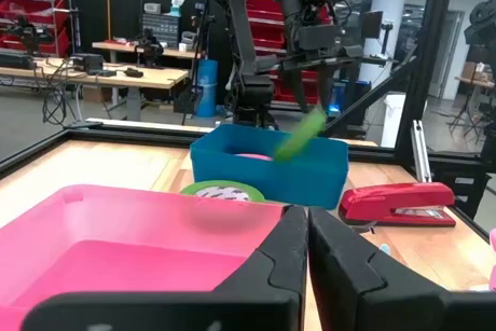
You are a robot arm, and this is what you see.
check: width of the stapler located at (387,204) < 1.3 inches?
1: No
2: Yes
1
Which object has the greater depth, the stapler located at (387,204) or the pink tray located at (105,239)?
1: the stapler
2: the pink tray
1
